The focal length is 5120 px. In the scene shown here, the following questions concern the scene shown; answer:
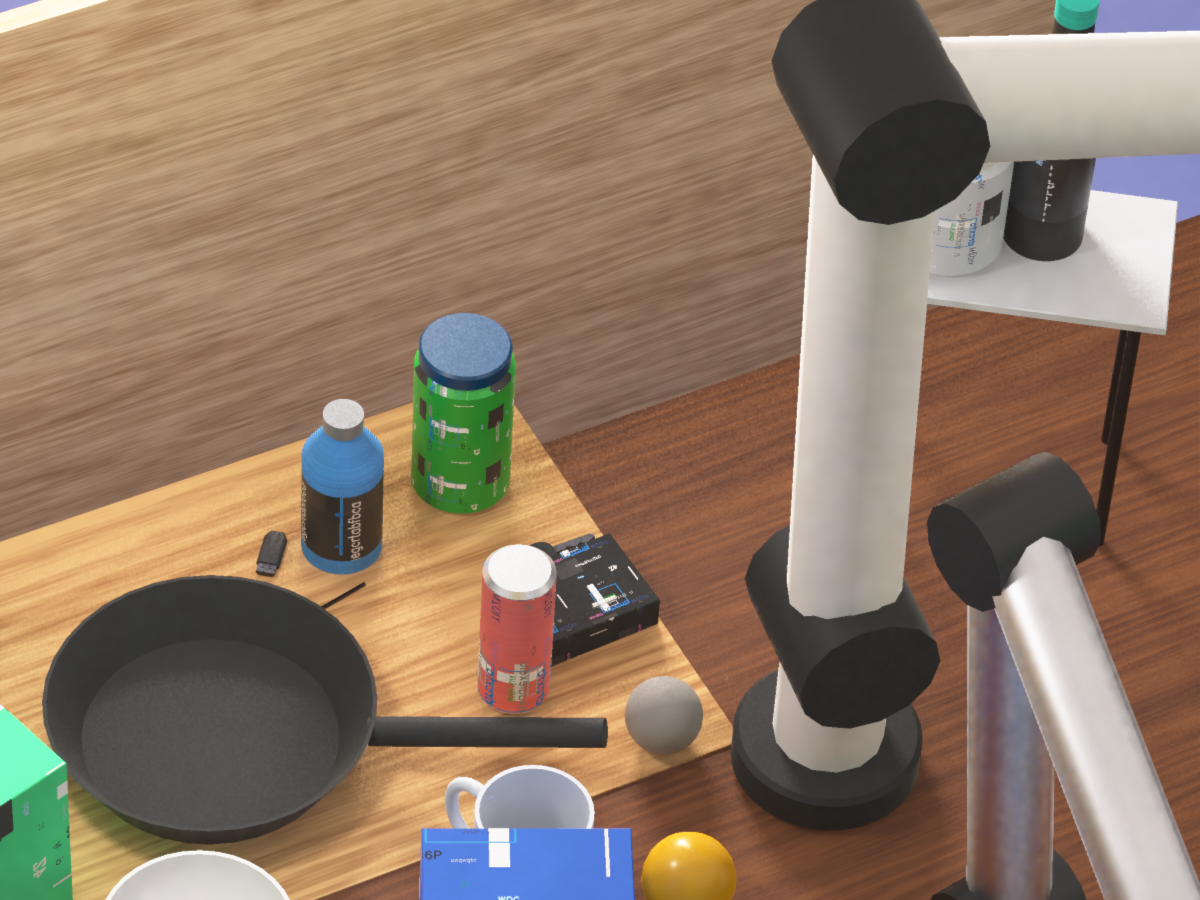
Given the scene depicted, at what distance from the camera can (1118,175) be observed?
5487 millimetres

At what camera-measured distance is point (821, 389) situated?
3.389 metres

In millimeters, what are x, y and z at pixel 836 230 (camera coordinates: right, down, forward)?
(151, -140, 3276)

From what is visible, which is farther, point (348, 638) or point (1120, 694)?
point (348, 638)

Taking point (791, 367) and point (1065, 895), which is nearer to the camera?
point (1065, 895)

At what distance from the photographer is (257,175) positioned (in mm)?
4018

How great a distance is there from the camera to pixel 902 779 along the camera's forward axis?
3.670m

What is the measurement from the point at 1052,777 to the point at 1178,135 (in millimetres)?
436

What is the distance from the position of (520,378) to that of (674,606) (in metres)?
0.575

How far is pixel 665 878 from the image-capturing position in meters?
3.572

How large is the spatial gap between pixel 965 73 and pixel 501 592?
0.614 meters

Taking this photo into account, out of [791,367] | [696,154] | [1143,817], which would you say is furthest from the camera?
[696,154]

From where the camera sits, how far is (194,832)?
3600 mm

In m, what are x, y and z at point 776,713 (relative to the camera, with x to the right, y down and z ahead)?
(0.127, 0.189, 3.675)

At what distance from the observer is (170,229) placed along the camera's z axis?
401.3cm

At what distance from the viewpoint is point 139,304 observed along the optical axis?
405.6 cm

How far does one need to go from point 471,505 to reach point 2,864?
53.8 cm
